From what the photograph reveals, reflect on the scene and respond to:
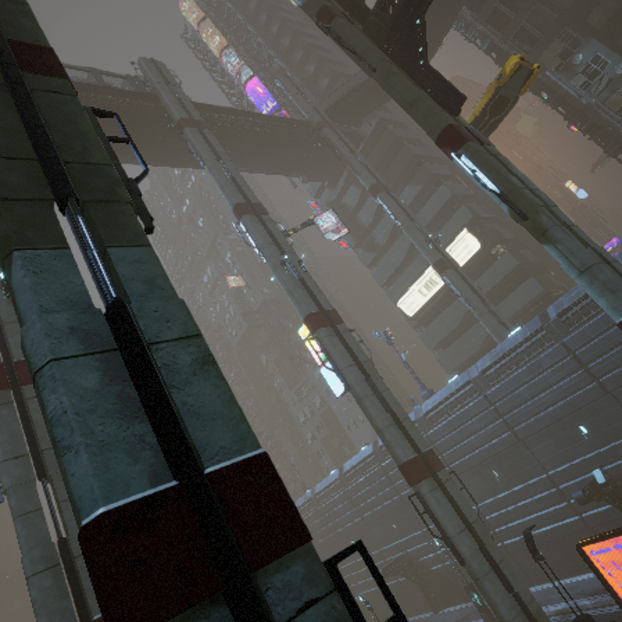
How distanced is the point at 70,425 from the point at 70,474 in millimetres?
485

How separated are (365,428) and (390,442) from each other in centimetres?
3898

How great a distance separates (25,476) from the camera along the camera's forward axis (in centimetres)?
1235

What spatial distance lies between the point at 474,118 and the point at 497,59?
810 inches

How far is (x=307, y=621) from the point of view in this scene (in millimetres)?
4026

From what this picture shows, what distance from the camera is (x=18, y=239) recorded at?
545 cm

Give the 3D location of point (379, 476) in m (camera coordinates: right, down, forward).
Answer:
(5.89, 14.83, 38.77)

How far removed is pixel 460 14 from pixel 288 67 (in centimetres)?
1874

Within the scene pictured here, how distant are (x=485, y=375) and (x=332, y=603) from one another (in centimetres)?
2978

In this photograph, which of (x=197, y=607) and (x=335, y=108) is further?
(x=335, y=108)

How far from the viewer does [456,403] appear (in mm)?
33412

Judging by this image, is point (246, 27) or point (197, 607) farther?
point (246, 27)

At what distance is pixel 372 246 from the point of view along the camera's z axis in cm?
5177

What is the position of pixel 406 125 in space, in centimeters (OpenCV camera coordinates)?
(977, -1953, 5212)

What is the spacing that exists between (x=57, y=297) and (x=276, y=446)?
222ft

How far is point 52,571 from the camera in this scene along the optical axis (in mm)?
11097

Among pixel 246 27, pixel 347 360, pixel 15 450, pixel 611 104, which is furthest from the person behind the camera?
pixel 246 27

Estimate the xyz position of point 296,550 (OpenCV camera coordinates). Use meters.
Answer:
(-0.16, 2.54, 4.45)

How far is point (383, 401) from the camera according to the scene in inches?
889

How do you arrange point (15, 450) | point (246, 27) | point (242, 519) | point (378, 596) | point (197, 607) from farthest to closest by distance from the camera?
point (246, 27), point (378, 596), point (15, 450), point (242, 519), point (197, 607)

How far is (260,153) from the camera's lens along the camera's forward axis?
144ft

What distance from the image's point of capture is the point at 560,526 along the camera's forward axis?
2851 centimetres

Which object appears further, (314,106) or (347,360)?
(314,106)
